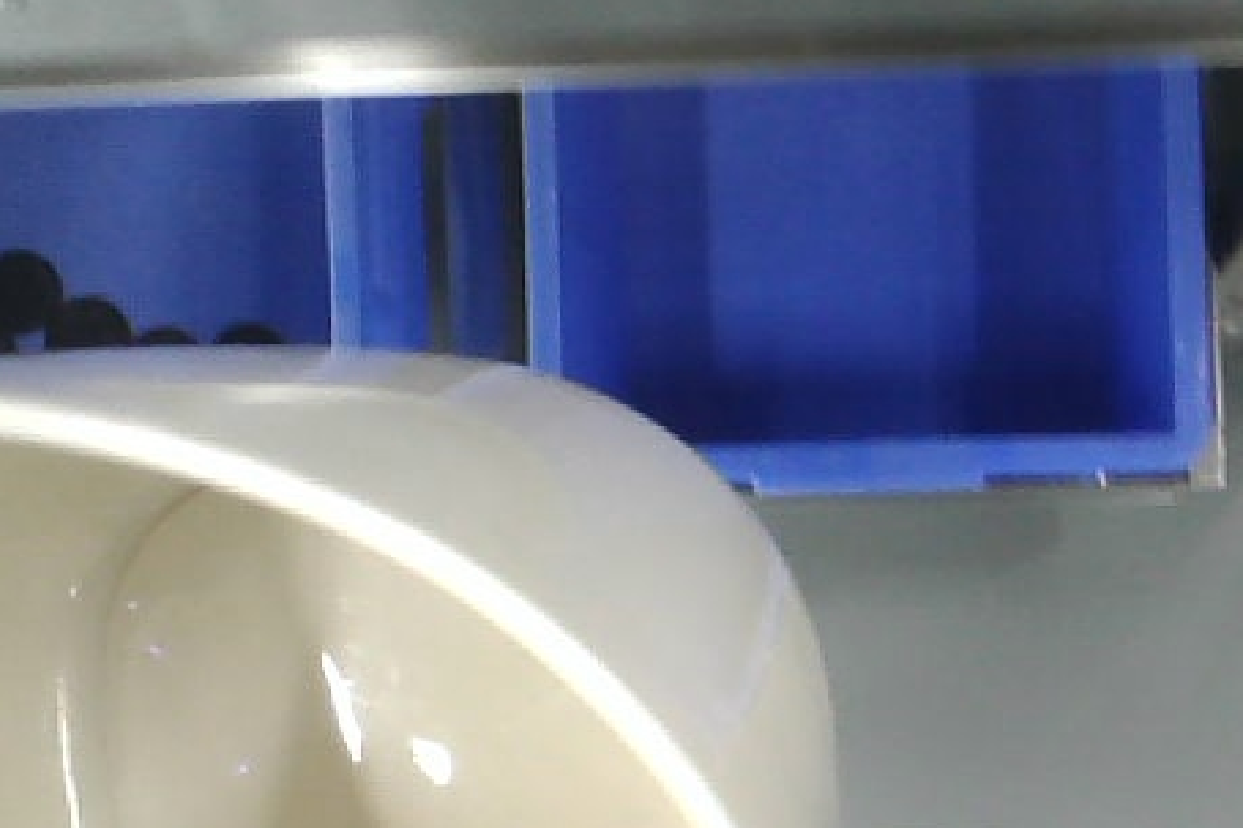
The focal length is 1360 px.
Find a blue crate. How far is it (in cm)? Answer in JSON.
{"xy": [927, 280], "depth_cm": 96.9}
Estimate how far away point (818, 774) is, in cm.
12.8
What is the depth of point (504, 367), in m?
0.144
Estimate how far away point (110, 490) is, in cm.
15.8
